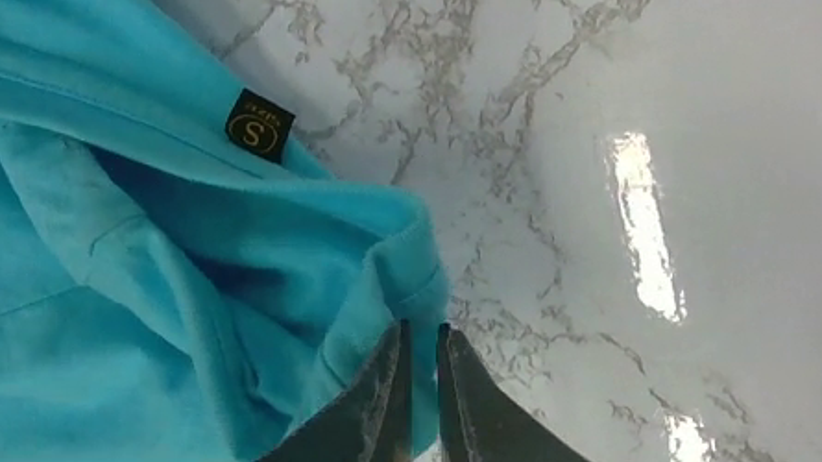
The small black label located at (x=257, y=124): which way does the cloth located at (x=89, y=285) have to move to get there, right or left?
right

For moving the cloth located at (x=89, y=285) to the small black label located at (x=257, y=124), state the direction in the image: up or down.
up

